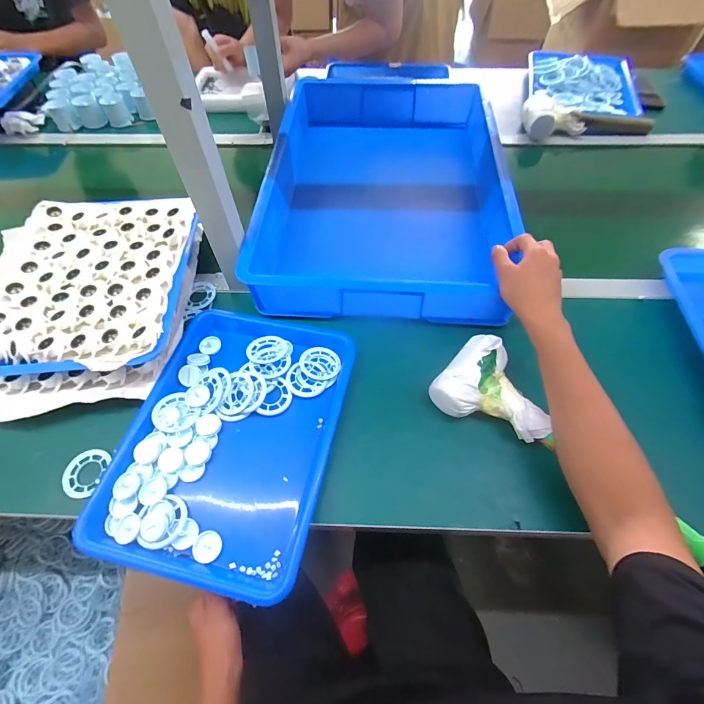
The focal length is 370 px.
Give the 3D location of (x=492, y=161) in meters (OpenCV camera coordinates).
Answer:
(0.256, -0.349, 0.672)

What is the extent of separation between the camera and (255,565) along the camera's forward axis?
403 mm

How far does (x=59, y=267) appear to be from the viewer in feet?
1.789

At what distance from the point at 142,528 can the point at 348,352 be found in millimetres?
322

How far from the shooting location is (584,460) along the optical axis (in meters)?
0.397

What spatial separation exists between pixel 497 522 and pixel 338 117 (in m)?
0.871

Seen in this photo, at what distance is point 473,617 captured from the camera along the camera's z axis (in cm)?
56.0

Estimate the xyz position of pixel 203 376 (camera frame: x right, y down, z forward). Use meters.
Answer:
(-0.205, 0.034, 0.506)

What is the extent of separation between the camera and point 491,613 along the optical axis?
103.3cm

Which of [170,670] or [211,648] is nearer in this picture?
[211,648]

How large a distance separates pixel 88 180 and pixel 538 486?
74.64 inches

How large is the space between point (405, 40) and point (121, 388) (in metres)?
1.166

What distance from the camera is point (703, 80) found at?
959 mm

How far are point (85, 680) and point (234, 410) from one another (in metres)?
0.685

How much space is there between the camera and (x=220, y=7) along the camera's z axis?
3.739ft

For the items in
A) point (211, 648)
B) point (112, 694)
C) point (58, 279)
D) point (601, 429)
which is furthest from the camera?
point (112, 694)

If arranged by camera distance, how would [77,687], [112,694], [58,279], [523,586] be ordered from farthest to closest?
[523,586] > [77,687] > [112,694] > [58,279]

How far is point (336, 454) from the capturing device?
1.551ft

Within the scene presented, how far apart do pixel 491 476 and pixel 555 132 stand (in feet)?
2.728

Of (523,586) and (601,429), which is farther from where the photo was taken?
(523,586)

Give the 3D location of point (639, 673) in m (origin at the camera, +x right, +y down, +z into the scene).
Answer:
(0.198, 0.221, 0.253)

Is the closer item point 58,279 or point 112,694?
point 58,279

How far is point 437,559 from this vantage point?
1.856ft
